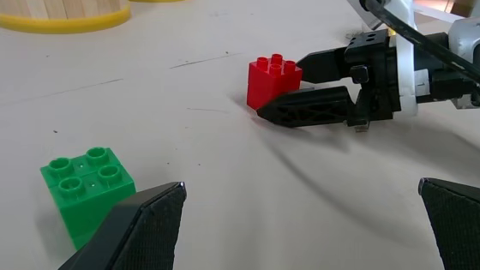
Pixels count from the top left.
Operator: To crop this photo so the green cube at <88, 183> is cut out but the red cube at <273, 75> stays in, which side should be trimmed: right or left?
Robot: left
Operator: Which way would a fan aimed from the red cube at <273, 75> at the green cube at <88, 183> push the air, left or right as seen by the camera?
Robot: left
Operator: To focus on the red cube at <273, 75> instead of the green cube at <88, 183>, should a photographer set the lens farther or nearer?
Robot: farther
